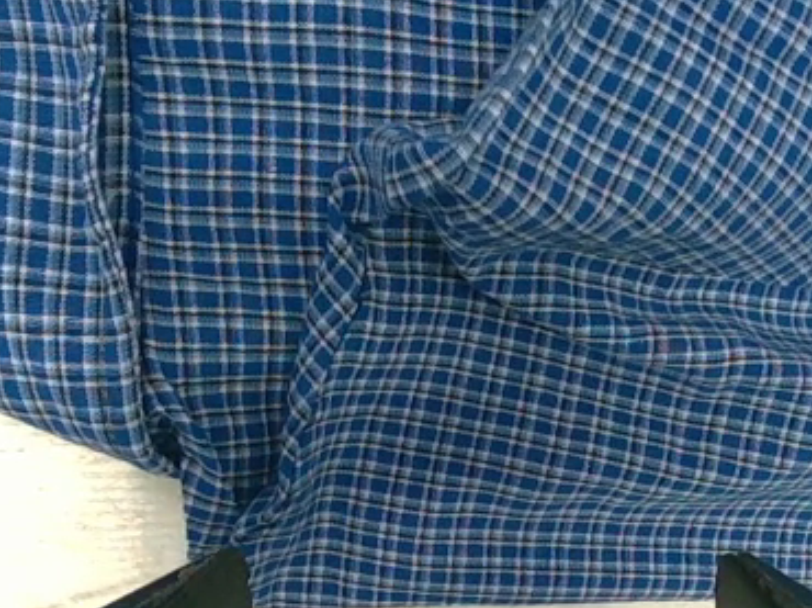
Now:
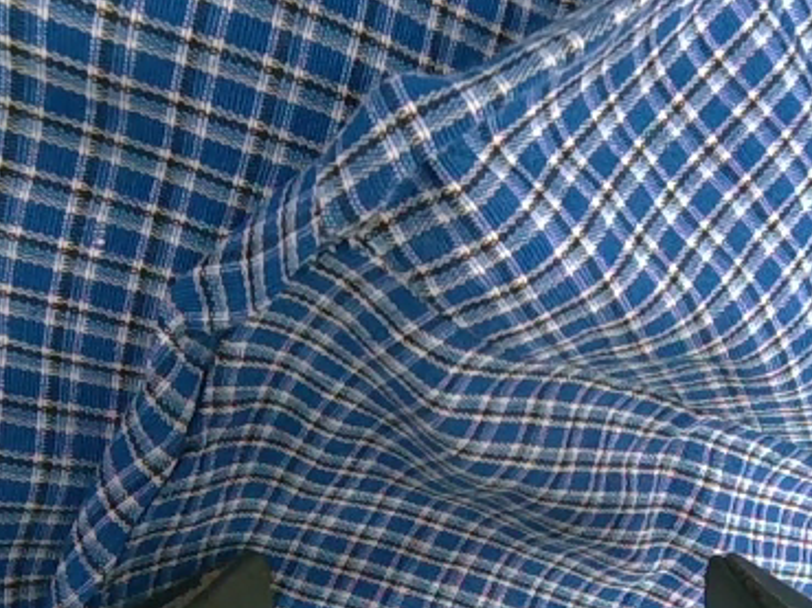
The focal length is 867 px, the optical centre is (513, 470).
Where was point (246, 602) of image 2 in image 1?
on the gripper
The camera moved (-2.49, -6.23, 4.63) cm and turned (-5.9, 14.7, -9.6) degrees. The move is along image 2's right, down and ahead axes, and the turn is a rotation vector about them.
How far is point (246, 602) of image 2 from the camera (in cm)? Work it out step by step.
Match in image 1: it moves with the camera, so can't triangulate
Depth: about 13.9 cm
